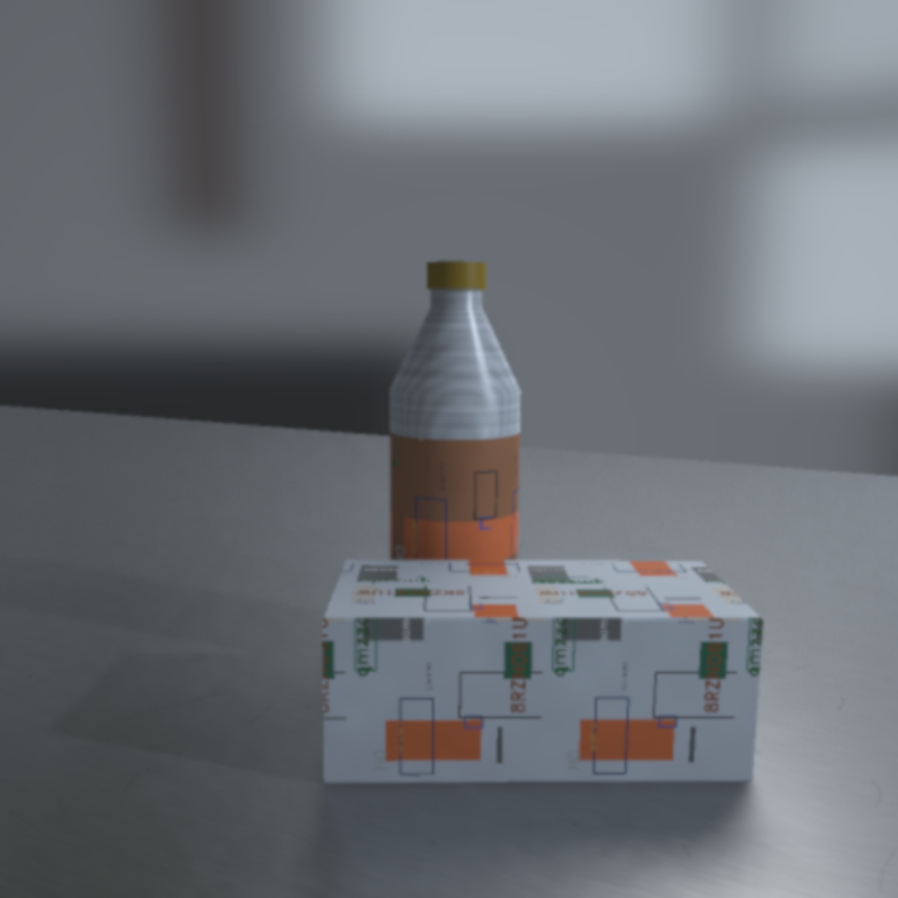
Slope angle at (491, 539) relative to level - 90°
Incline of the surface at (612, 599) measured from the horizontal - 0°
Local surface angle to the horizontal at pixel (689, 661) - 90°
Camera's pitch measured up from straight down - 81°
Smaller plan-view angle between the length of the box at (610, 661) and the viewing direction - 89°
